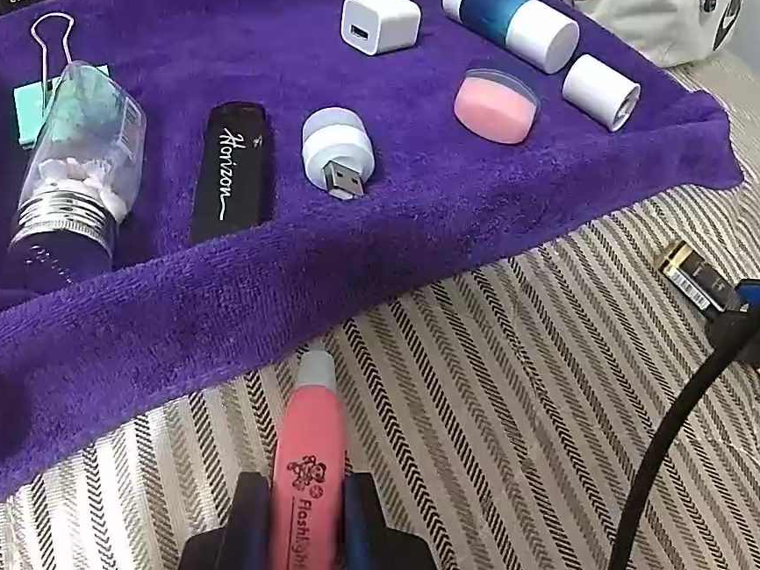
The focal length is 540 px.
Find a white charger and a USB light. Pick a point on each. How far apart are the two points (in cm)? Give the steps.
White charger: pixel (380, 24), depth ≈ 21.9 cm
USB light: pixel (336, 152), depth ≈ 16.5 cm
Offset in the image plane ≈ 9.4 cm
Depth offset = 21.9 - 16.5 = 5.4 cm
Straight-line distance = sqrt(offset in the image plane^2 + depth offset^2) = sqrt(9.4^2 + 5.4^2) = 10.8 cm
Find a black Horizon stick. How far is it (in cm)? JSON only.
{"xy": [231, 174], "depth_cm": 16.6}
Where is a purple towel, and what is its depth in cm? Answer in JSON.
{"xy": [154, 305], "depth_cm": 11.9}
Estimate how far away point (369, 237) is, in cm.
13.4
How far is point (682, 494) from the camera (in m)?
0.130
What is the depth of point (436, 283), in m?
0.166
